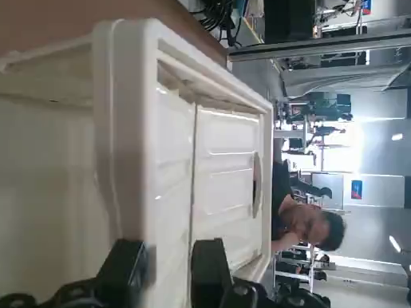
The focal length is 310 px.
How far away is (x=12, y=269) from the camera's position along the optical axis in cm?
32.0

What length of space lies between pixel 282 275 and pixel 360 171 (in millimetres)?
2799

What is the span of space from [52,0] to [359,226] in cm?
695.2

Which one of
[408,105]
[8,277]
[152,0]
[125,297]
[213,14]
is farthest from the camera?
[408,105]

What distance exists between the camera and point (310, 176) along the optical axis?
6.46 m

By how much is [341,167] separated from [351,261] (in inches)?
76.54

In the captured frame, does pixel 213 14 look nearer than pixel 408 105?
Yes

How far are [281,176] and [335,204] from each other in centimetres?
537.7

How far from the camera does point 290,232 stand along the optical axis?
144.0 centimetres

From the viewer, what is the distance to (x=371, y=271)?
6317 mm

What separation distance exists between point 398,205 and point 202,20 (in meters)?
6.49

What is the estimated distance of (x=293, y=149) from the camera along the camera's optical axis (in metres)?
6.56

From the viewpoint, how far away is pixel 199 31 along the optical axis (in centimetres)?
83.7

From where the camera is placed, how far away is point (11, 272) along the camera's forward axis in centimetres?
31.9

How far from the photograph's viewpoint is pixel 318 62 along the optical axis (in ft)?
21.88

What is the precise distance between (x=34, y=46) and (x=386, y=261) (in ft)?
23.96

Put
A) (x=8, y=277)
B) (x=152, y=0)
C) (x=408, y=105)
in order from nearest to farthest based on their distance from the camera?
1. (x=8, y=277)
2. (x=152, y=0)
3. (x=408, y=105)

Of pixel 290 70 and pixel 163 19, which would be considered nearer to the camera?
pixel 163 19

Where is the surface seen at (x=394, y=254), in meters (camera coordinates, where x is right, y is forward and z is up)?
(3.675, 6.151, -1.975)

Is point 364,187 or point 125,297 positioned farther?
point 364,187

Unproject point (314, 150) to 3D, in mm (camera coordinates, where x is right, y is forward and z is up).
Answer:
(2238, 6440, 73)

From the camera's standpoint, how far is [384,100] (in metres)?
6.15

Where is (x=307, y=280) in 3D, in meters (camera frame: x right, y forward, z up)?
(2.193, 6.700, -2.724)
